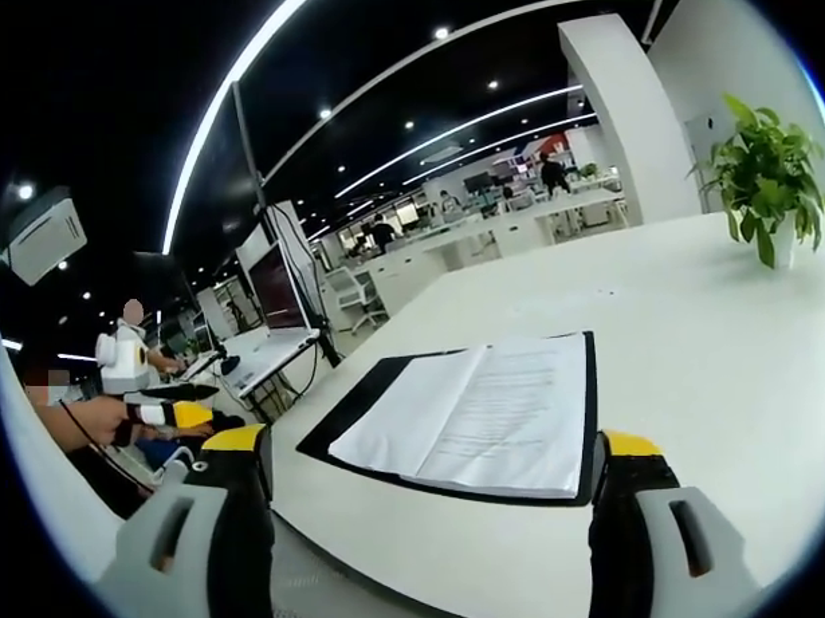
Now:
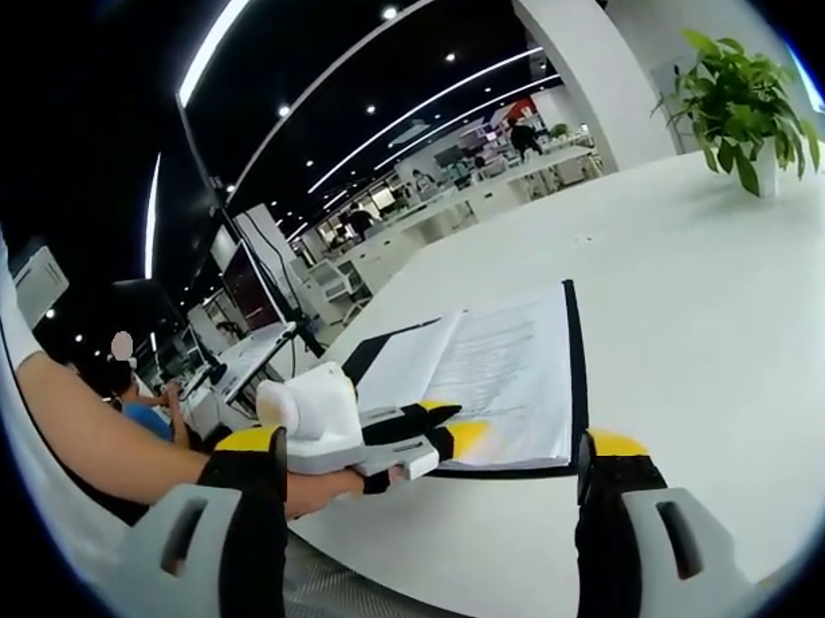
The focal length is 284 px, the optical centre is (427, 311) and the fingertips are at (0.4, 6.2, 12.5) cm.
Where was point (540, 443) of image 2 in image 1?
[553, 475]
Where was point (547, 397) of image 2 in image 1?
[563, 436]
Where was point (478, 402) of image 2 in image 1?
[498, 432]
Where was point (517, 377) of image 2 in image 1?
[537, 416]
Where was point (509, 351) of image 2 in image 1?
[530, 391]
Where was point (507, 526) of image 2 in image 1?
[516, 543]
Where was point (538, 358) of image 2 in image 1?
[557, 401]
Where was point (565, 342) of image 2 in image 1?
[582, 390]
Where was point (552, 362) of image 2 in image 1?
[568, 406]
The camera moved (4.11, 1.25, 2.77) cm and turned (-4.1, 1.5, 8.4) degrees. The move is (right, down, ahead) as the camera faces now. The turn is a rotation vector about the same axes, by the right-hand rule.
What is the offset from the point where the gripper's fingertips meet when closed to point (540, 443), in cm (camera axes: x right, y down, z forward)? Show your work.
Match in image 1: (553, 475)
Lens distortion: too large to triangulate
Estimated depth ≈ 20.7 cm
Right of the camera ≈ 9.5 cm
Down from the camera ≈ 11.1 cm
From the fingertips = (right, down, depth) − fingertips = (9.5, 11.1, 20.7) − (0.4, 6.2, 12.5) = (9.1, 4.9, 8.2) cm
Between the fingers? no
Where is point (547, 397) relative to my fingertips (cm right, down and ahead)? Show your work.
Match in image 1: (563, 436)
Lens distortion: too large to triangulate
Estimated depth ≈ 24.5 cm
Right of the camera ≈ 11.5 cm
Down from the camera ≈ 8.2 cm
From the fingertips = (right, down, depth) − fingertips = (11.5, 8.2, 24.5) − (0.4, 6.2, 12.5) = (11.1, 2.0, 12.0) cm
Between the fingers? no
